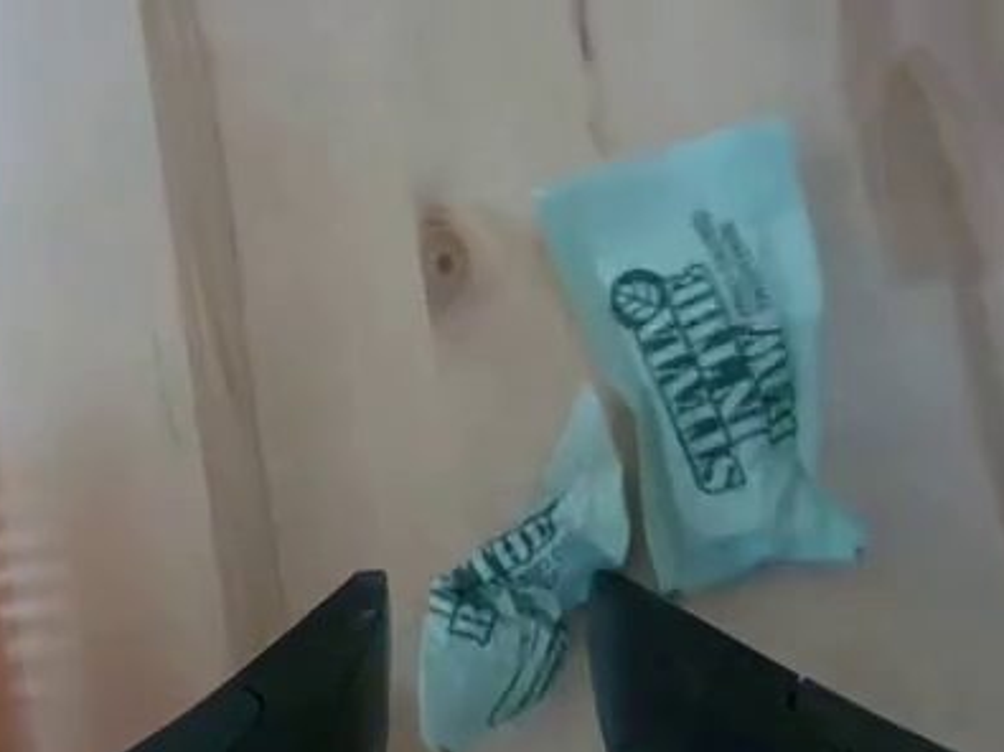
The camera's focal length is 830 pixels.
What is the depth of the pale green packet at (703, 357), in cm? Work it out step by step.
Physical size ≈ 5.9 cm
Endpoints: (662, 155), (747, 571)
Apparent size = √((747 − 662)² + (571 − 155)²) = 425 px
Depth = focal length × physical size ÷ apparent size = 830 × 5.9 ÷ 425 = 11.5 cm
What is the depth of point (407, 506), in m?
0.130
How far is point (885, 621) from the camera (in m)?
0.110
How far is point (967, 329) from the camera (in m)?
0.108
